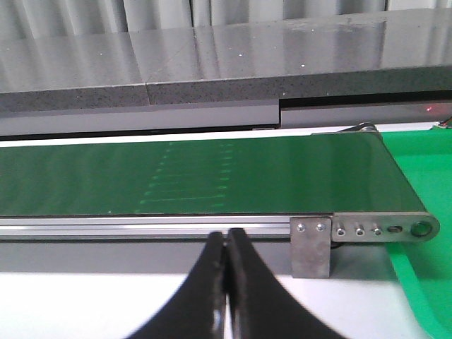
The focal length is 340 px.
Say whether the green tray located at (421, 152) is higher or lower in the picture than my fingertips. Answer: higher
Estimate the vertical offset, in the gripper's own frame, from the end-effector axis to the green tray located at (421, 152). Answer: 0.080 metres down
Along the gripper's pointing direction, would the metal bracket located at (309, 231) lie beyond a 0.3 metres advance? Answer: nope
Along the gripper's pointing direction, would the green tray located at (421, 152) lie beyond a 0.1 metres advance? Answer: yep
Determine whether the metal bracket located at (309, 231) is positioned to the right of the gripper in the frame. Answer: yep
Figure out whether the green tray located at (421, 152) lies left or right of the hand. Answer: right
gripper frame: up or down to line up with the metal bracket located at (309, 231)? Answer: down
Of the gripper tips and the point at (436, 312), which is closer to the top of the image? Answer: the gripper tips
